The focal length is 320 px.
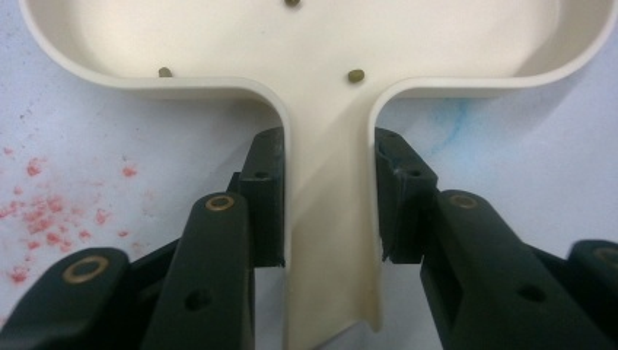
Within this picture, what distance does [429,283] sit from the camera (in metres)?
0.075

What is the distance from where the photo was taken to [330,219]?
10.0cm

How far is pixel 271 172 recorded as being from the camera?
0.240ft

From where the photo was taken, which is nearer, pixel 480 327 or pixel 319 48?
pixel 480 327

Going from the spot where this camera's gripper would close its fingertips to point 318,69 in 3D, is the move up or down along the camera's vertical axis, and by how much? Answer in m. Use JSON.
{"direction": "up", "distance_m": 0.029}

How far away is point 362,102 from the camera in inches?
4.00

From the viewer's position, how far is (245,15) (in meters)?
0.102

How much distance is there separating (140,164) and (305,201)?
5.9 centimetres

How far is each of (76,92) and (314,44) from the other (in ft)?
0.275

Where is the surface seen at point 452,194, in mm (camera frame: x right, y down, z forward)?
(34, 5, 75)

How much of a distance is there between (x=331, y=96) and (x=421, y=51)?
0.033 meters

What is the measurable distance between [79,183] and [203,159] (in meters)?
0.043

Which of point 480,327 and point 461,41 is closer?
point 480,327

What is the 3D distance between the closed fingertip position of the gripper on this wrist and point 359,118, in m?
0.019

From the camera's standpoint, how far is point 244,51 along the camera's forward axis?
101 millimetres

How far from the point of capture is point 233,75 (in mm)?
101

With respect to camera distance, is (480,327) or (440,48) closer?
(480,327)

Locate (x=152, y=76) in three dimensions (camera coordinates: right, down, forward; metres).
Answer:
(-0.050, -0.032, 0.100)

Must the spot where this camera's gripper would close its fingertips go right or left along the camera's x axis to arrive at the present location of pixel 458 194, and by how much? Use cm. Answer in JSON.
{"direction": "right", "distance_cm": 3.1}

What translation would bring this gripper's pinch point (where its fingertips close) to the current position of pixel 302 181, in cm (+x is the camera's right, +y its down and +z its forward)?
(-0.7, 0.7, -0.7)

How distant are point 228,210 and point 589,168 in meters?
0.125

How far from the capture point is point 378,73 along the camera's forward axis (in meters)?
0.102

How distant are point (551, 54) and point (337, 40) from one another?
0.069m

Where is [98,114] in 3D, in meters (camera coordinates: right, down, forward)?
(-0.073, -0.021, 0.109)

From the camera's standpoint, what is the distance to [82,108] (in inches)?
4.28
